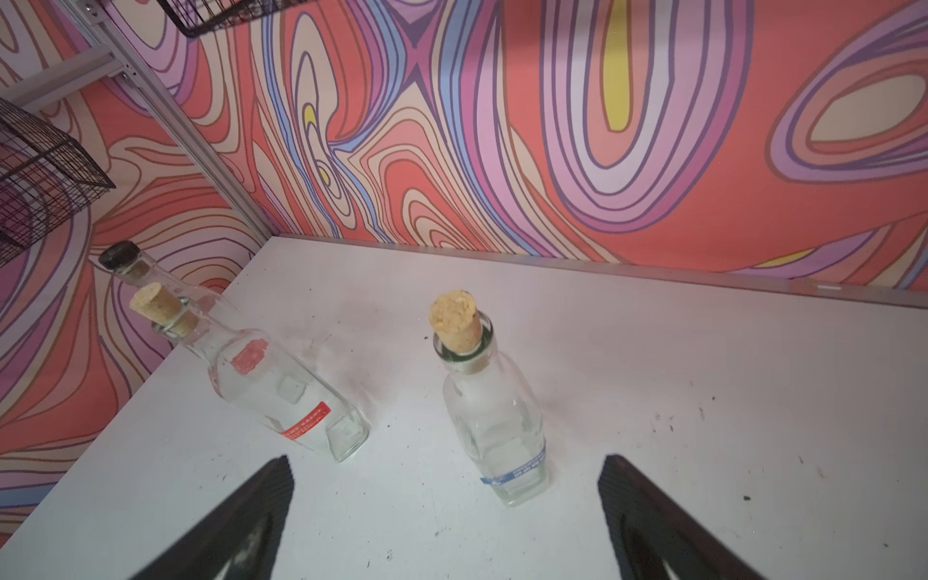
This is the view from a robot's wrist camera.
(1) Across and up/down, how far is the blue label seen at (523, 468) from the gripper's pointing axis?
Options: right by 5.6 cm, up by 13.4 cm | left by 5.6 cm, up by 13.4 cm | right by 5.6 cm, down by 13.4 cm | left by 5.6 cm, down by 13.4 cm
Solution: right by 5.6 cm, down by 13.4 cm
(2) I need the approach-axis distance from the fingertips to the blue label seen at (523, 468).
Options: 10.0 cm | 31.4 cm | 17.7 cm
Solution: 10.0 cm
